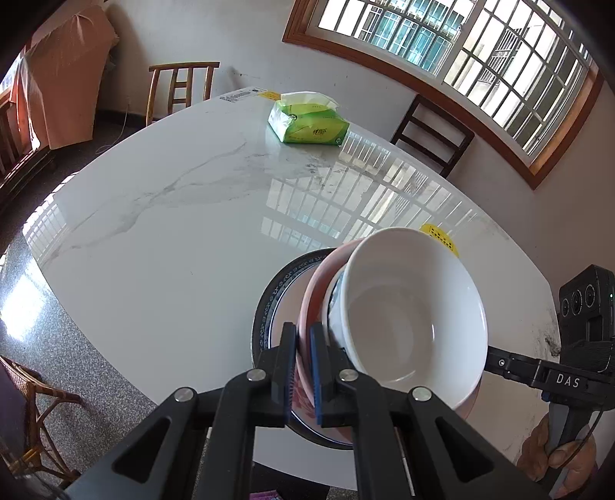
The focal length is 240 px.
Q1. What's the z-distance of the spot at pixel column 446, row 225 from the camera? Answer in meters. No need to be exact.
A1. The camera is 0.43 m from the spot at pixel column 446, row 225.

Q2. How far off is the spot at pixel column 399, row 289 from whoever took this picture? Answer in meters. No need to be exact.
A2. Roughly 0.17 m from the viewpoint.

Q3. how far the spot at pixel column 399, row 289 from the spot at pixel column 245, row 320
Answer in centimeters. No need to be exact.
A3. ~15 cm

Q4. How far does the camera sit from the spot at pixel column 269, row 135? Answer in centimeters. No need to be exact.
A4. It's roughly 42 cm from the lens.

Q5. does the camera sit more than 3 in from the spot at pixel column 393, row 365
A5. Yes.

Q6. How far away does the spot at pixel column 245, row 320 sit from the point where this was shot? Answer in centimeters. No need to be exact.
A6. I'd say 23 cm.

